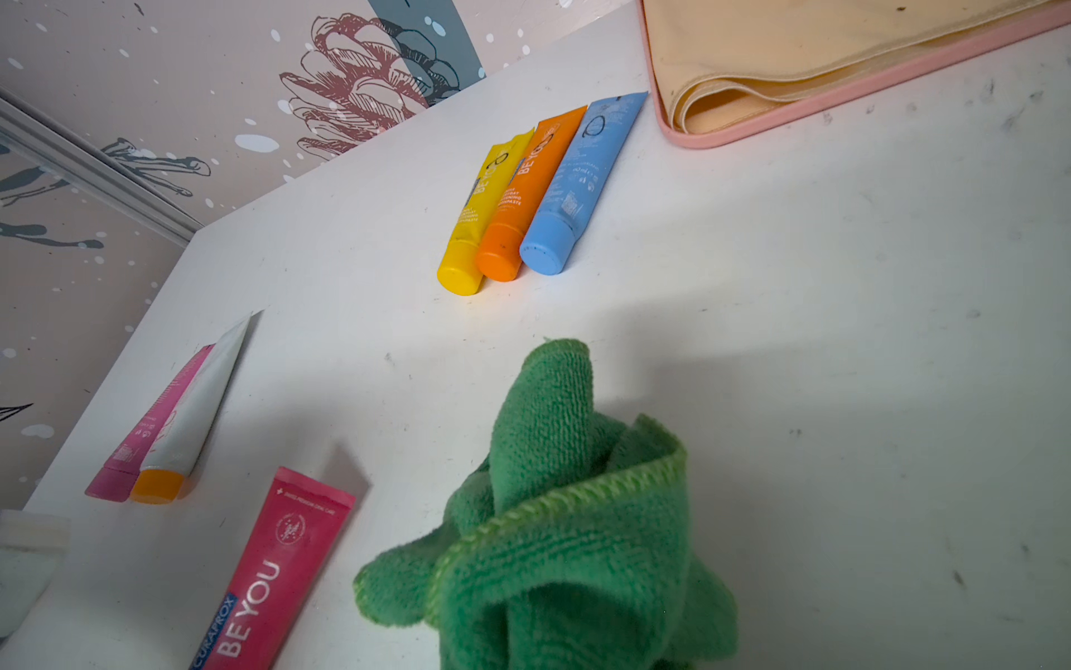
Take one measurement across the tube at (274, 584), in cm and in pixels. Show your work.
Actual span ≈ 3.6 cm
Endpoints: (236, 567), (307, 598)
Span in pixels = √((307 − 236)² + (598 − 567)²) = 77 px
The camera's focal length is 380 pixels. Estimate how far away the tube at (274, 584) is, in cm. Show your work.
Depth = focal length × actual span / span in pixels = 380 × 3.6 / 77 = 17.8 cm
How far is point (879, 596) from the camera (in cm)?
10.9
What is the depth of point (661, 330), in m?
0.164
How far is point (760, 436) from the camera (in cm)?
13.5
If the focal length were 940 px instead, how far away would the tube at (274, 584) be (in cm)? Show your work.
Depth = focal length × actual span / span in pixels = 940 × 3.6 / 77 = 43.9 cm
